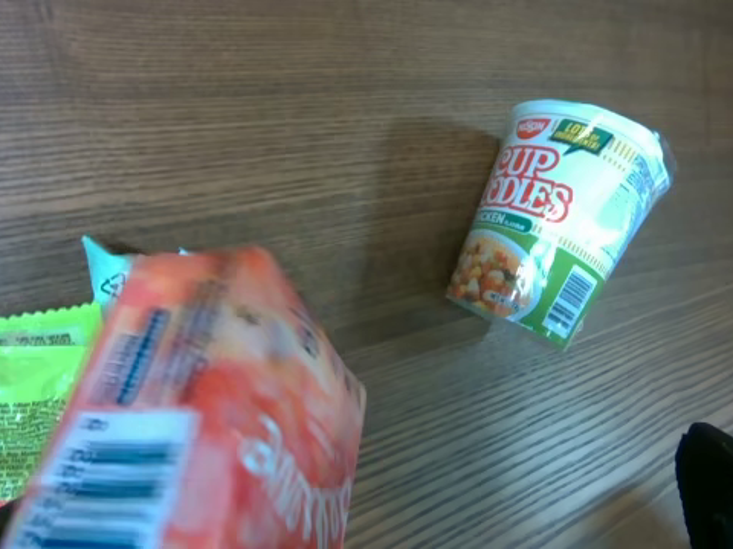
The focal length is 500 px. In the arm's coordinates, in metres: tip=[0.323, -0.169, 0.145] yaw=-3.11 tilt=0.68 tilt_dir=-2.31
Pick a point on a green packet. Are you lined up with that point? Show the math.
Green packet: pixel (60, 327)
Going straight down, the gripper lands at: (262, 349)
Gap right in the image ≈ -0.074 m
Gap up in the image ≈ 0.016 m
Image right, in the arm's axes = (cos(yaw), sin(yaw)) = (cos(-3.11), sin(-3.11)) = (-1.000, -0.032)
Image up, in the arm's axes = (-sin(yaw), cos(yaw)) = (0.032, -1.000)
Move = gap right · image right + gap up · image up = -0.074 · (-1.000, -0.032) + 0.016 · (0.032, -1.000) = (0.075, -0.014) m
Goal = tip + move = (0.323, -0.169) + (0.075, -0.014) = (0.398, -0.183) m
Length of the move = √(0.075² + (-0.014)²) = 0.076 m
Lined up (within 0.02 m)? 0.076 ≥ 0.02, so no
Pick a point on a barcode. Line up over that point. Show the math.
Barcode: pixel (565, 310)
Going straight down, the gripper lands at: (262, 349)
Gap right in the image ≈ 0.123 m
Gap up in the image ≈ 0.020 m
Image right, in the arm's axes = (cos(yaw), sin(yaw)) = (cos(-3.11), sin(-3.11)) = (-1.000, -0.032)
Image up, in the arm's axes = (-sin(yaw), cos(yaw)) = (0.032, -1.000)
Move = gap right · image right + gap up · image up = 0.123 · (-1.000, -0.032) + 0.020 · (0.032, -1.000) = (-0.122, -0.024) m
Goal = tip + move = (0.323, -0.169) + (-0.122, -0.024) = (0.201, -0.193) m
Length of the move = √((-0.122)² + (-0.024)²) = 0.124 m
Lined up already (within 0.02 m)? 0.124 ≥ 0.02, so no
